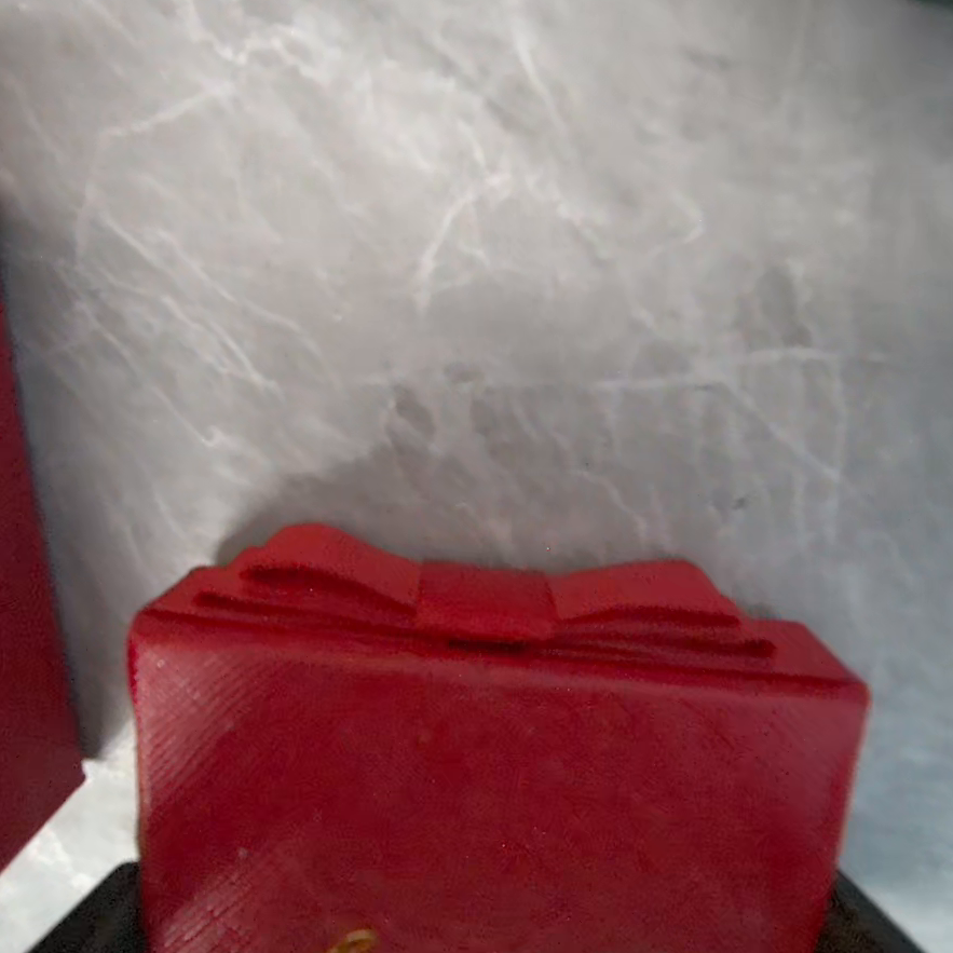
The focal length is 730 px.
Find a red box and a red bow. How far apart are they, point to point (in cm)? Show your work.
Red box: at (498, 791), depth ≈ 8.3 cm
Red bow: at (317, 575), depth ≈ 8.8 cm
Gap in the image plane ≈ 3.1 cm
Depth gap = 8.8 - 8.3 = 0.5 cm
Total distance = sqrt(gap in the image plane^2 + depth gap^2) = sqrt(3.1^2 + 0.5^2) = 3.1 cm
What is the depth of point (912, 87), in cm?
9.1
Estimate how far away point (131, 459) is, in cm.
10.3
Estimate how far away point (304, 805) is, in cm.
8.4
